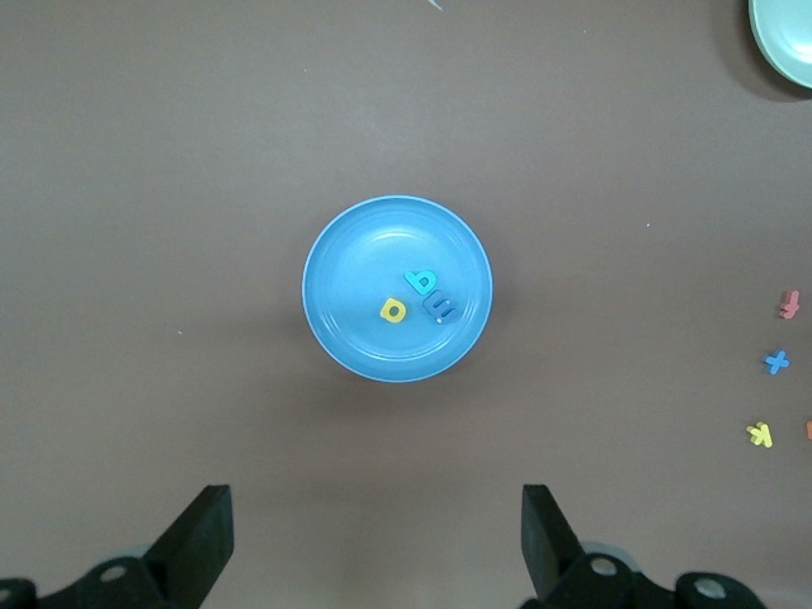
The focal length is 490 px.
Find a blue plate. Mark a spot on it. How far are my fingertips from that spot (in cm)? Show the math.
Where the fingertips would meet: at (379, 495), depth ≈ 16.4 cm
Blue plate: at (368, 248), depth ≈ 52.2 cm
Forward = object depth − fingertip depth = 52.2 − 16.4 = 35.8 cm
Right of the fingertips ≈ -3.4 cm
Down from the fingertips ≈ -12.8 cm
Total distance = √(forward² + right² + down²) = √(35.8² + (-3.4)² + (-12.8)²) = 38.2 cm
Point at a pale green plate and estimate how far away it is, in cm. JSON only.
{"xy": [787, 38], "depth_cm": 50.5}
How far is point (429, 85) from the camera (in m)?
0.497
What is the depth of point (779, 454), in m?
0.614
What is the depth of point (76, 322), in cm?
52.1
